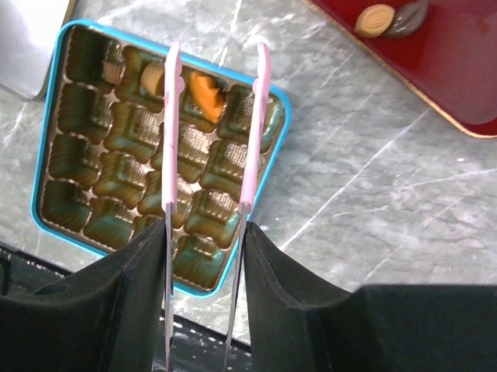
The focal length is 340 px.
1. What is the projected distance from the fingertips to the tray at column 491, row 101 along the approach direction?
Around 13.1 cm.
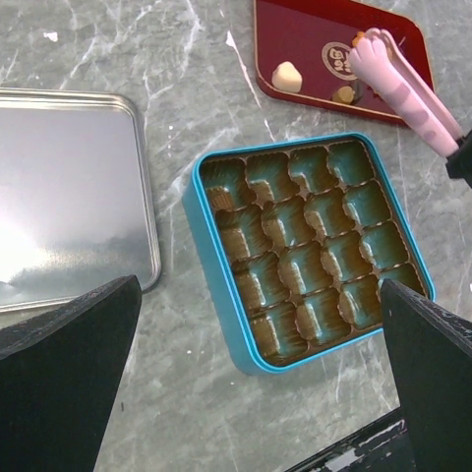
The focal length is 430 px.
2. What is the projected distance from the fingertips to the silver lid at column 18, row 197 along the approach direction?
Around 15.6 cm.
